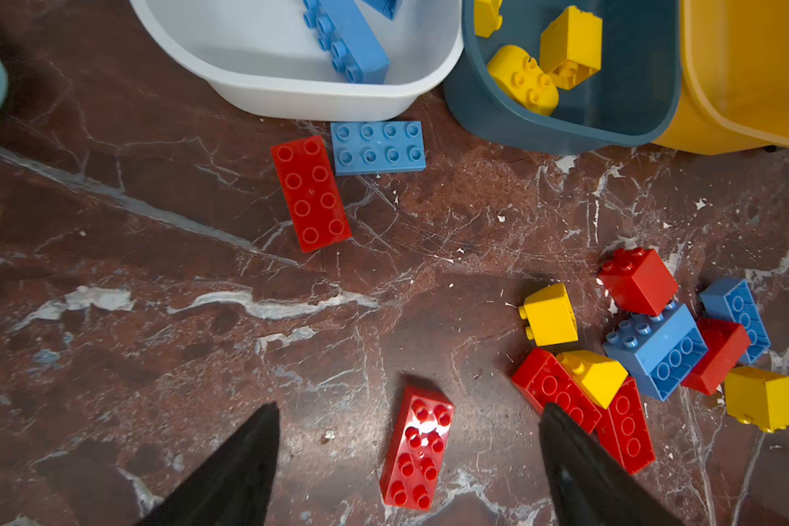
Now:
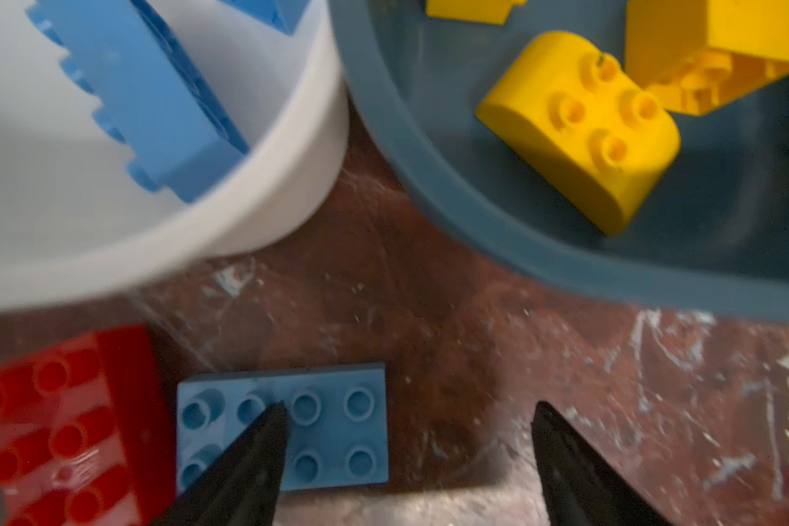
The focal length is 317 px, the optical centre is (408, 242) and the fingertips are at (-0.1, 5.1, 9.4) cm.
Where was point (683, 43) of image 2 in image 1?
[559, 57]
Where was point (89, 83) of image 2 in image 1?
[334, 30]
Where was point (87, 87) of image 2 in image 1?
[321, 28]
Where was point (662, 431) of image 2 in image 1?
[545, 216]
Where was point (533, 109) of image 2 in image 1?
[505, 77]
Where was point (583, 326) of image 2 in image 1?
[516, 169]
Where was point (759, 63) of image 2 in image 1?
[586, 68]
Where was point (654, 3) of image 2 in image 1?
[549, 38]
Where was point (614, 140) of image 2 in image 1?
[534, 93]
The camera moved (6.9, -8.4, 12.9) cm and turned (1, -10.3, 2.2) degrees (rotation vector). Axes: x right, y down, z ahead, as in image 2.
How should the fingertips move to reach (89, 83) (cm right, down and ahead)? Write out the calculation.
In image 1: (334, 30)
Lens distortion: small
Without the rotation = (334, 30) rotated by (-1, 10.3, -2.2) degrees = (385, 45)
Parallax in x = 385 - 89 = 296 px
Pixels from centre = 385 - 408 = -23 px
Depth = (focal length · move right - pixels from centre · move ahead) / parallax = (317 · 6.9 - (-23) · 12.9) / 296 = (2187.3 - (-296.7)) / 296 = 2484 / 296 = 8.4 cm
Right of the camera ≈ -8.5 cm
Down from the camera ≈ -3.9 cm
From the fingertips = (right, down, depth) - fingertips = (-8.5, -3.9, 8.4) - (-0.1, 5.1, 9.4) = (-8.4, -9.0, -1.0) cm
Between the fingers? no
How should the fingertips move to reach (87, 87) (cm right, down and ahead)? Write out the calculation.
In image 1: (321, 28)
Lens distortion: small
Without the rotation = (321, 28) rotated by (-1, 10.3, -2.2) degrees = (373, 45)
Parallax in x = 373 - 87 = 286 px
Pixels from centre = 373 - 408 = -35 px
Depth = (focal length · move right - pixels from centre · move ahead) / parallax = (317 · 6.9 - (-35) · 12.9) / 286 = (2187.3 - (-451.5)) / 286 = 2638.8 / 286 = 9.2 cm
Right of the camera ≈ -9.4 cm
Down from the camera ≈ -4.2 cm
From the fingertips = (right, down, depth) - fingertips = (-9.4, -4.2, 9.2) - (-0.1, 5.1, 9.4) = (-9.3, -9.3, -0.2) cm
Between the fingers? no
